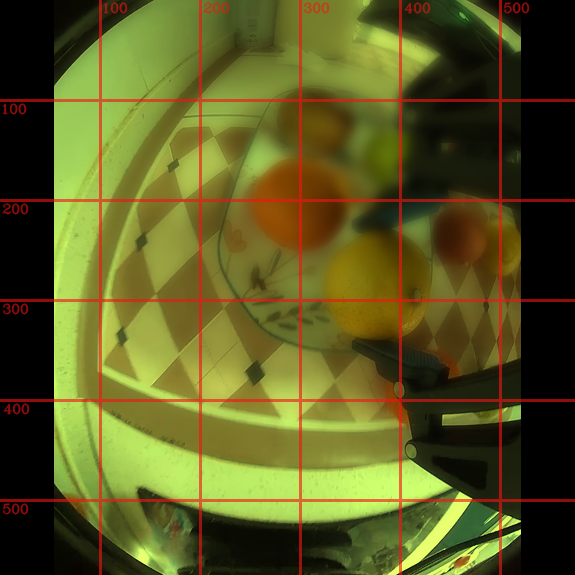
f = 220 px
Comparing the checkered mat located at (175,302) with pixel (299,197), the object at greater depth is the checkered mat located at (175,302).
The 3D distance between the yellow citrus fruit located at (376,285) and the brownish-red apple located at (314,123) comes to 131 millimetres.
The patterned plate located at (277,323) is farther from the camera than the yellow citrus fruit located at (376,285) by 50 millimetres.
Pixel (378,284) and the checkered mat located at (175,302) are 144 millimetres apart.
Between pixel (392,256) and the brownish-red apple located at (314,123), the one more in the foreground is pixel (392,256).
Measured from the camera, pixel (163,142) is 175 millimetres away.
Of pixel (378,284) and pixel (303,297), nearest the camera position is pixel (378,284).
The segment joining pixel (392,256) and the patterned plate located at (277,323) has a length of 80 millimetres.
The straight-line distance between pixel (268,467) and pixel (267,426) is 44 millimetres.
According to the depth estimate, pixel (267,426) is 144 millimetres from the camera.
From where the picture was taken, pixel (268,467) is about 136 millimetres away.
